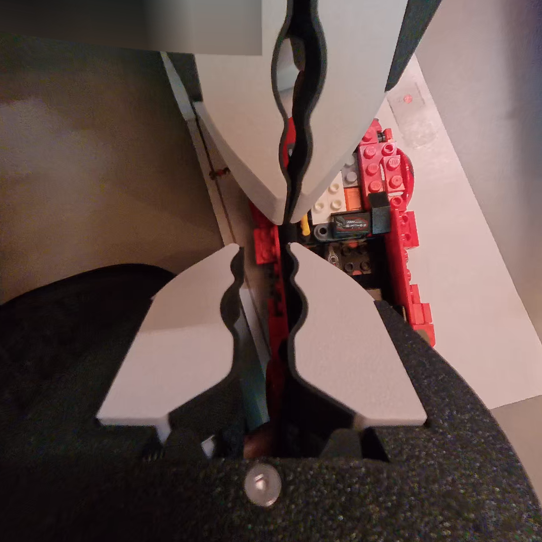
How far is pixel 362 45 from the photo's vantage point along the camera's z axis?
8.9 centimetres

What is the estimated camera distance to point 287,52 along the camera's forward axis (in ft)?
0.511

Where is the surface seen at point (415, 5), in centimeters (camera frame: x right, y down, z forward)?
(4.0, -7.3, 8.6)

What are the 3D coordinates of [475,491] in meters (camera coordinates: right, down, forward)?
(0.034, 0.037, 0.053)

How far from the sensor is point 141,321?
8.7cm

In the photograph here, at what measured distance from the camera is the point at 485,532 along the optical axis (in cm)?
4.6

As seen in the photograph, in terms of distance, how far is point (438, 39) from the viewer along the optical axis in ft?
0.554

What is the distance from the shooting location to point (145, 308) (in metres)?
0.091

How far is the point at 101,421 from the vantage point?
0.063m

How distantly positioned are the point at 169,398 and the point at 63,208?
0.150 m

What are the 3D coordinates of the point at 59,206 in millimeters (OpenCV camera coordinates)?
(-116, -35, 170)

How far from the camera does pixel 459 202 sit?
158 mm

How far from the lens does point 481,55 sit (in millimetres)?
166

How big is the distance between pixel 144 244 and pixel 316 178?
10.0cm
